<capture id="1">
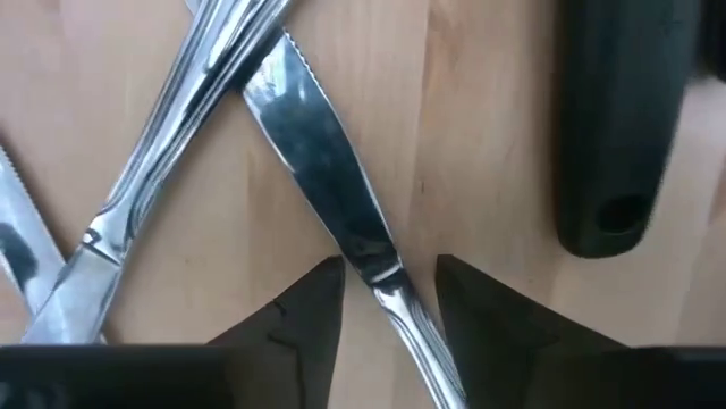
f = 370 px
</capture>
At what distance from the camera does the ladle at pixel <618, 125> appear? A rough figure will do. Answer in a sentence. I'd estimate 8 cm.
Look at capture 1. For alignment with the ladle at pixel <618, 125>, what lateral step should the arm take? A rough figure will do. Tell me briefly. 5 cm right or so.
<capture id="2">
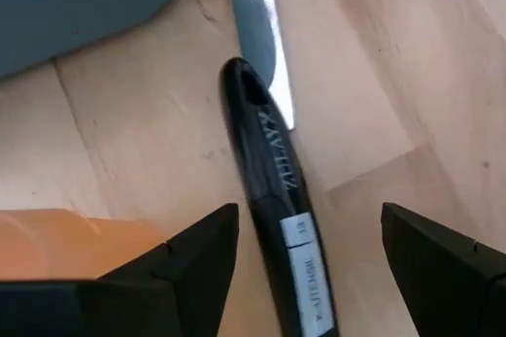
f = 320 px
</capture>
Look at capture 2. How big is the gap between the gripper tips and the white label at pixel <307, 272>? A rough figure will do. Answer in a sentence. I estimate 2 cm.
